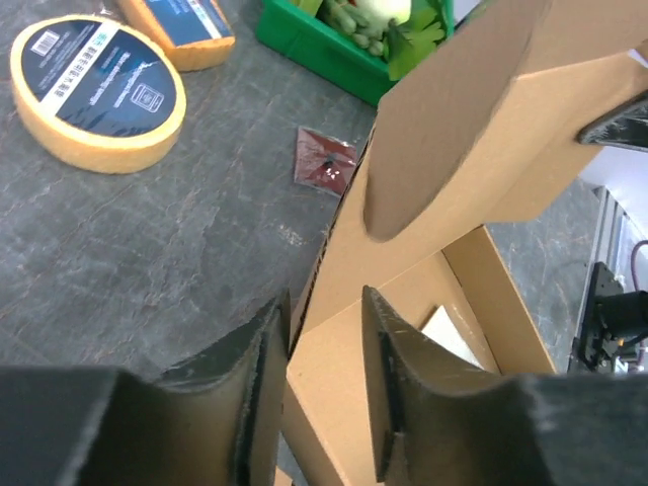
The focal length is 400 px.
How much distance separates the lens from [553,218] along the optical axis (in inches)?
24.86

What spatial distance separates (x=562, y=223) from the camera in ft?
2.11

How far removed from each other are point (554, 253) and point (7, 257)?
64.7 centimetres

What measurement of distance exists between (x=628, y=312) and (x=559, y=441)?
26.08 inches

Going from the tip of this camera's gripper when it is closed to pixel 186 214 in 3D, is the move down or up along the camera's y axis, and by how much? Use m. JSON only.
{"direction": "up", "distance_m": 0.043}

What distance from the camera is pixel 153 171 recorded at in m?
0.31

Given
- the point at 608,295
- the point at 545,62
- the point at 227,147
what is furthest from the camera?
the point at 608,295

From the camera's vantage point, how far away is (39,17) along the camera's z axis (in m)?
0.30

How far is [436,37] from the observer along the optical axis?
1.476ft

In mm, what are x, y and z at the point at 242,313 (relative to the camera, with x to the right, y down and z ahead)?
(-70, 55, 317)

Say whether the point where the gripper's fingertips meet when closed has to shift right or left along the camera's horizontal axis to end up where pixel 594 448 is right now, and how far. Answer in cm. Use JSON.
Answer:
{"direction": "right", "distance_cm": 2.2}

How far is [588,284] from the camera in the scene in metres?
0.62

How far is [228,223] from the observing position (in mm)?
334

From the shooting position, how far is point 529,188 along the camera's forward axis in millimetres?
360

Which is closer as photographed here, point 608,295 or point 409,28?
point 409,28

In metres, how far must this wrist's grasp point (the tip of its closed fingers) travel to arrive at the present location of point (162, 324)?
0.18

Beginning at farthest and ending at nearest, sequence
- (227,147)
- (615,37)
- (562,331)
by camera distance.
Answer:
(562,331), (227,147), (615,37)

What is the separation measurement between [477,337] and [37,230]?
419mm

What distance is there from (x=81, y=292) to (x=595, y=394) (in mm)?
298

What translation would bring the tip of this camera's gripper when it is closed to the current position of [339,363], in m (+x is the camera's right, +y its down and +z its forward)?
(0.011, 0.086, 0.199)

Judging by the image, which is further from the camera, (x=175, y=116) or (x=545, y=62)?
(x=175, y=116)

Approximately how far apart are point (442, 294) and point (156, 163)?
0.32m

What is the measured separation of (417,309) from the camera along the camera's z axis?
1.359 ft

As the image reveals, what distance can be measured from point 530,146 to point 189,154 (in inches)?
10.64

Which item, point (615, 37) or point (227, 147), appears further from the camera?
point (227, 147)

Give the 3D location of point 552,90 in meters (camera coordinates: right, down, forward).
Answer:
(0.134, -0.092, 0.237)

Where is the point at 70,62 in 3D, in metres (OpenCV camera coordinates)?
(-0.176, -0.123, 0.266)
